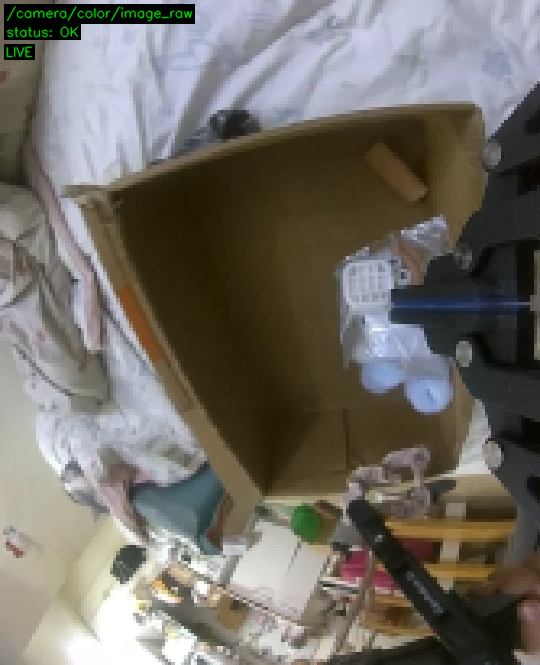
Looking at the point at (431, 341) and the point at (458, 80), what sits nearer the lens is the point at (431, 341).
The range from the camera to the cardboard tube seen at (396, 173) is 192 mm.
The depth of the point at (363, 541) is 1548 mm.
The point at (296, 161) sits 209 mm from the camera.
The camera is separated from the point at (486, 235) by 63 mm.
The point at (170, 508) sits 601 mm from the camera.
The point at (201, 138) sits 233 mm from the camera.
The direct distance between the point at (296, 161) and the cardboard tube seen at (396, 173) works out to 72 mm.
